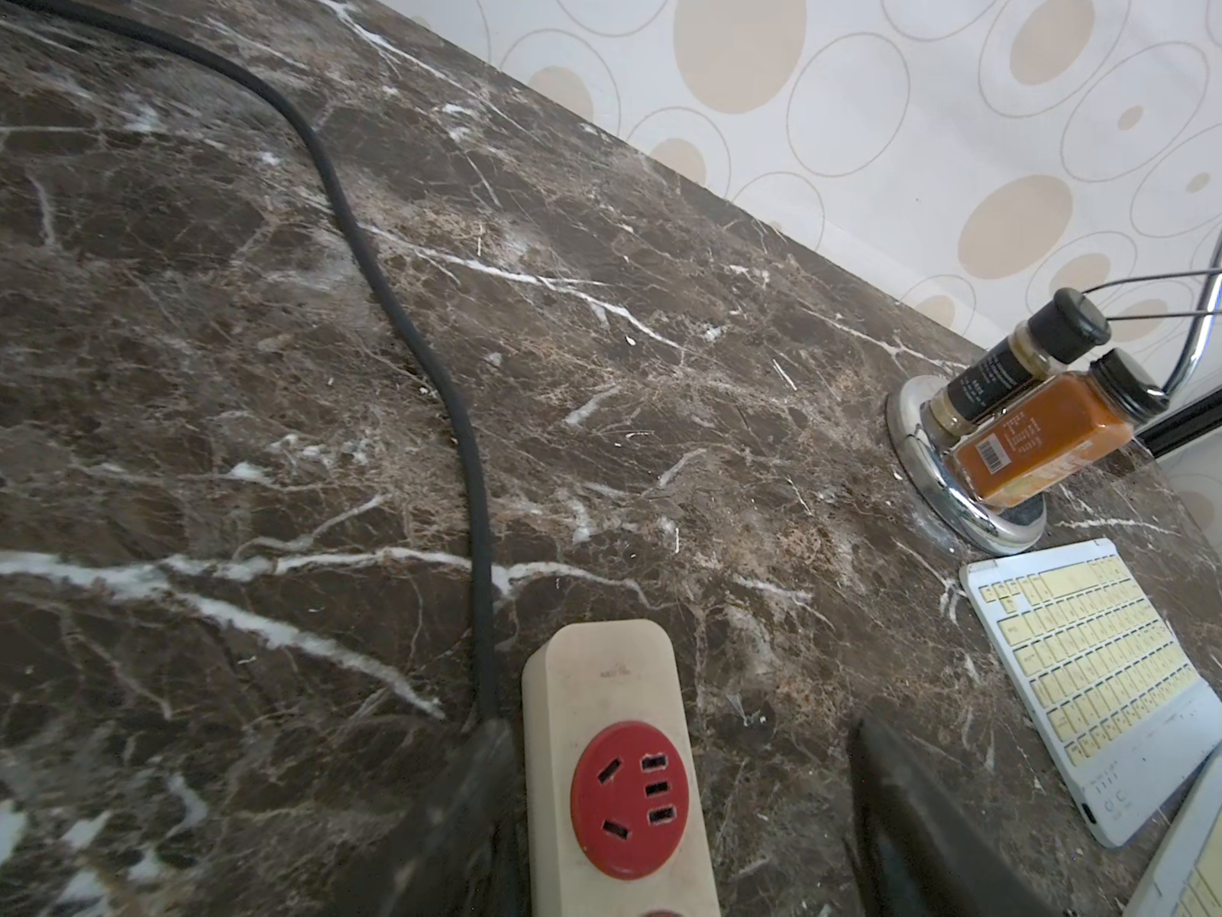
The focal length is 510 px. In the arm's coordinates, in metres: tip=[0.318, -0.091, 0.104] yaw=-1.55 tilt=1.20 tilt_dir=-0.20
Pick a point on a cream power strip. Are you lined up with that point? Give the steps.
Cream power strip: at (619, 845)
Going straight down, the gripper lands at: (560, 797)
Gap right in the picture ≈ 0.018 m
Gap up in the picture ≈ -0.010 m
Picture right, in the arm's axes = (cos(yaw), sin(yaw)) = (cos(-1.55), sin(-1.55)) = (0.021, -1.000)
Picture up, in the arm's axes = (-sin(yaw), cos(yaw)) = (1.000, 0.021)
Move = gap right × picture right + gap up × picture up = 0.018 × (0.021, -1.000) + (-0.010) × (1.000, 0.021) = (-0.010, -0.018) m
Goal = tip + move = (0.318, -0.091) + (-0.010, -0.018) = (0.308, -0.109) m
Length of the move = √((-0.010)² + (-0.018)²) = 0.021 m
Lined up (within 0.02 m)? 0.021 ≥ 0.02, so no
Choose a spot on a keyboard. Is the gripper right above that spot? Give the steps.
Keyboard: at (1129, 714)
Going straight down, the gripper lands at: (560, 797)
Gap right in the picture ≈ 0.380 m
Gap up in the picture ≈ 0.063 m
Picture right, in the arm's axes = (cos(yaw), sin(yaw)) = (cos(-1.55), sin(-1.55)) = (0.021, -1.000)
Picture up, in the arm's axes = (-sin(yaw), cos(yaw)) = (1.000, 0.021)
Move = gap right × picture right + gap up × picture up = 0.380 × (0.021, -1.000) + 0.063 × (1.000, 0.021) = (0.071, -0.379) m
Goal = tip + move = (0.318, -0.091) + (0.071, -0.379) = (0.389, -0.470) m
Length of the move = √(0.071² + (-0.379)²) = 0.386 m
Lined up (within 0.02 m)? 0.386 ≥ 0.02, so no
